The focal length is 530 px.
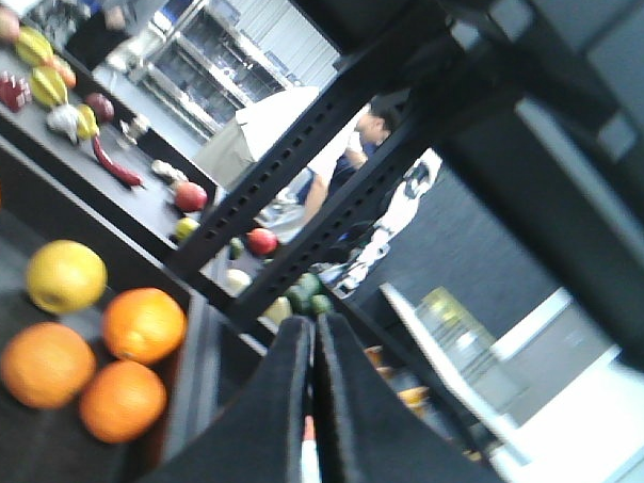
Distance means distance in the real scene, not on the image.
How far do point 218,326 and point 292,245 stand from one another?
0.173 m

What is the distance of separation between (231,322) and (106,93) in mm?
909

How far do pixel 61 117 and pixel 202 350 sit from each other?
0.690 metres

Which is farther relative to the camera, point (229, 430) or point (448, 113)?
point (448, 113)

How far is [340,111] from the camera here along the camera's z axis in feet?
2.607

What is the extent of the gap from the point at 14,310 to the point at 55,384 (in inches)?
6.19

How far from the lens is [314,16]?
107.6 cm

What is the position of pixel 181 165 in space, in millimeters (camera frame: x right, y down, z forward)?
(-411, -222, 1532)

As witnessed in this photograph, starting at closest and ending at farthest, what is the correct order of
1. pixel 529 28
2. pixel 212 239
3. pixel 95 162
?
pixel 529 28, pixel 212 239, pixel 95 162

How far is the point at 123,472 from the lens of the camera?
513 mm

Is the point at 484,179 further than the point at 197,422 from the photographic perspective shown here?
Yes

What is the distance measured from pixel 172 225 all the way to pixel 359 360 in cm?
118.5

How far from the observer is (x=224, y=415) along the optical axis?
0.079 meters

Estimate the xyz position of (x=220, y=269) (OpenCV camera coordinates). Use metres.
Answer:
(-0.192, 0.052, 0.993)

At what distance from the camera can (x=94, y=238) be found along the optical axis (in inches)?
29.99

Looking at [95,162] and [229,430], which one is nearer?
[229,430]

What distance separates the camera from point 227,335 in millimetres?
831

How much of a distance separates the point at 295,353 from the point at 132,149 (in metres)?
1.471

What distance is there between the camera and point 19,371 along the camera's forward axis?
0.468 meters

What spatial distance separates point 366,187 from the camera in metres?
0.836

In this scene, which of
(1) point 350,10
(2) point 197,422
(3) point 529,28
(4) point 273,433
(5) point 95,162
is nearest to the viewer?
(4) point 273,433

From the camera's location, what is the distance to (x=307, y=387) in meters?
0.092

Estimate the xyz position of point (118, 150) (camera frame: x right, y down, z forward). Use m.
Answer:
(-0.523, -0.233, 1.344)
